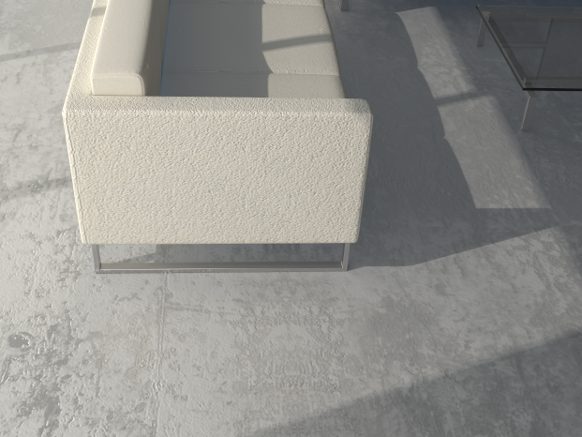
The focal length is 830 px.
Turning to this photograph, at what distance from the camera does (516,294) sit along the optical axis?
2.54 m

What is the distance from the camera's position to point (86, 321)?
2.36 m

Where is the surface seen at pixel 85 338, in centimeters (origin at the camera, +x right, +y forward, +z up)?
(-57, 231, -33)

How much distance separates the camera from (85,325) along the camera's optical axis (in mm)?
2348

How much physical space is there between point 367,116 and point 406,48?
1.77 m

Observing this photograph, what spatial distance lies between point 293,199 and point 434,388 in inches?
25.5

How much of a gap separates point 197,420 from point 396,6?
2.77 m

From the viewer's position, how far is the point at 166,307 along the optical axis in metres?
2.42

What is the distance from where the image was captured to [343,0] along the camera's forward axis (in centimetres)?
412

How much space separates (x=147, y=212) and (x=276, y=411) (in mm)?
661

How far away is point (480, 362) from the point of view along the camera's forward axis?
2.30 meters

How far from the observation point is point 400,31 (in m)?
4.00

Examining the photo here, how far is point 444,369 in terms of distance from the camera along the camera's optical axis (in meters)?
2.28

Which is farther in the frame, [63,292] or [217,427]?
[63,292]

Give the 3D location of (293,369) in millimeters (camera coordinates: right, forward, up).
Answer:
(8, 2252, -411)

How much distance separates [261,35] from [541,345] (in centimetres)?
146

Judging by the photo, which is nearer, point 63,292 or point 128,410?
point 128,410

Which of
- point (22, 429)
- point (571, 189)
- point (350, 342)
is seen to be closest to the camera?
point (22, 429)

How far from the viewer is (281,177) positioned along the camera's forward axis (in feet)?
7.52

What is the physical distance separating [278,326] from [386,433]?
0.47 metres

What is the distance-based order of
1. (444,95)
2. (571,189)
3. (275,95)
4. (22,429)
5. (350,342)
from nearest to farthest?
(22,429) < (350,342) < (275,95) < (571,189) < (444,95)

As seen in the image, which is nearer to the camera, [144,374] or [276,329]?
[144,374]

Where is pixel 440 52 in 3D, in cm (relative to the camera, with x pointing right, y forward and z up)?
(68, 384, 75)
